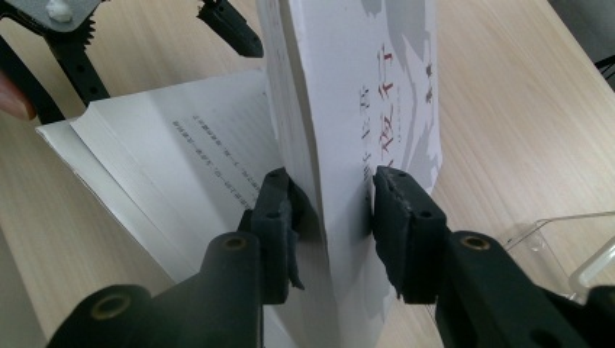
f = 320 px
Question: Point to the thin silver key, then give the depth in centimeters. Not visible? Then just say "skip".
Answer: skip

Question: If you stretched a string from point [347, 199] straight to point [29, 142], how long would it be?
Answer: Roughly 26 cm.

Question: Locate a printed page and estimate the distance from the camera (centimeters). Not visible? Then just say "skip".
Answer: [196, 137], 17 cm

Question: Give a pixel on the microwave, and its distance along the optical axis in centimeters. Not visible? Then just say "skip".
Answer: skip

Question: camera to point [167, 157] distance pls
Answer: Roughly 16 cm.

